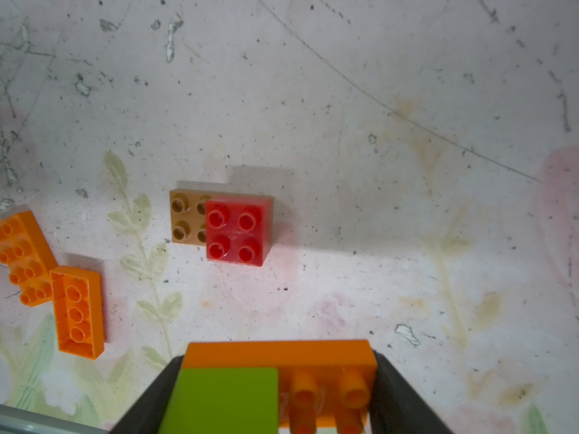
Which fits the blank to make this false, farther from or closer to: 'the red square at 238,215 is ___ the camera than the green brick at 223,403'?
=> closer to
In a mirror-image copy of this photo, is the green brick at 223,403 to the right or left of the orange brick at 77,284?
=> left
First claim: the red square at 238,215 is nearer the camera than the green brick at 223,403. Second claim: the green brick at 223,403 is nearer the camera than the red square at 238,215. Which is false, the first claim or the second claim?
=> the first claim
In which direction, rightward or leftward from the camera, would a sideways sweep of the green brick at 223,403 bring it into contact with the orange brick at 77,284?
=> leftward
